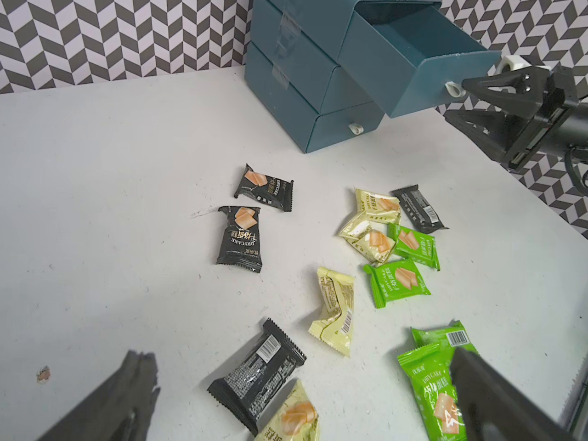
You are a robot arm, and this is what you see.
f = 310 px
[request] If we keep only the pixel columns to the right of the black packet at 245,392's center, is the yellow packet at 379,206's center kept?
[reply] yes
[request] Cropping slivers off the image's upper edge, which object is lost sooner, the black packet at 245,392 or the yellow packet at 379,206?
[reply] the yellow packet
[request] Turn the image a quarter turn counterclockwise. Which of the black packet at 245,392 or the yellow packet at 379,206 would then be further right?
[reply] the black packet
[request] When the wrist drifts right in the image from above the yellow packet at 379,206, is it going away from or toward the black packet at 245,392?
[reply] away from
